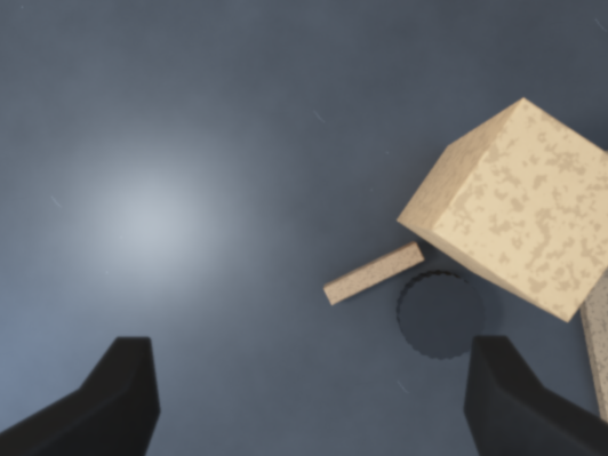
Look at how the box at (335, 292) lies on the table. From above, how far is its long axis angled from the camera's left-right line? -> Roughly 27 degrees.
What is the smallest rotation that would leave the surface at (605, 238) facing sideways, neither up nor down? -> Roughly 90 degrees.
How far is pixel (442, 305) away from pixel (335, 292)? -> Roughly 6.6 centimeters.
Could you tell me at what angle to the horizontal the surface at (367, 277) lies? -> Roughly 0 degrees.
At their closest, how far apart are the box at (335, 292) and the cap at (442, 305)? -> Roughly 0.9 centimeters.
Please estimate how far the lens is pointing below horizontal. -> Roughly 85 degrees.
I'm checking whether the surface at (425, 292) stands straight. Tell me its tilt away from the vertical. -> Roughly 90 degrees.
